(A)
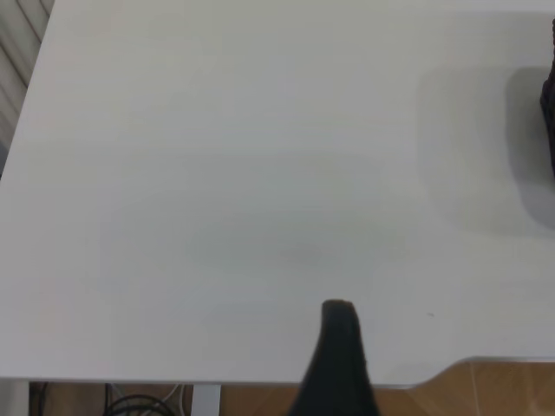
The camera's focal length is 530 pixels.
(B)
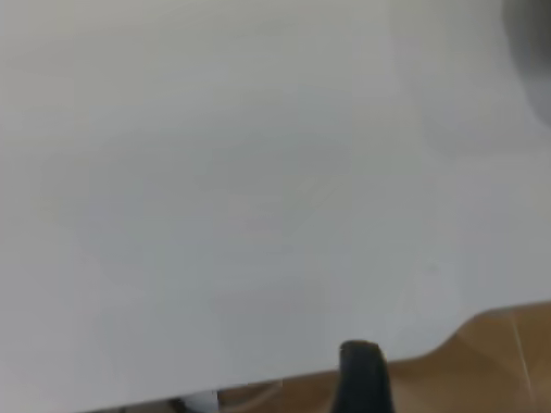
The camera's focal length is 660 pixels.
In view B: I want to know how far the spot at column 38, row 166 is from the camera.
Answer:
Approx. 53.0 cm.
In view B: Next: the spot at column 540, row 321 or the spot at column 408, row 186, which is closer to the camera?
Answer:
The spot at column 408, row 186.
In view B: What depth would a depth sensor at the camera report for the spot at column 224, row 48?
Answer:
Approx. 55.1 cm.
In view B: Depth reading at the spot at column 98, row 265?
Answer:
Approx. 50.5 cm.
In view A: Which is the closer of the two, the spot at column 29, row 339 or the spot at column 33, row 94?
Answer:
The spot at column 29, row 339.
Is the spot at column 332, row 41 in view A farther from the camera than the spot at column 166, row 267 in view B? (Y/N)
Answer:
Y.
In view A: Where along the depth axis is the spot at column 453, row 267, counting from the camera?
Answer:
Approx. 49.9 cm.
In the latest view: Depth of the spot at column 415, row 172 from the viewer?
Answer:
Approx. 51.5 cm.
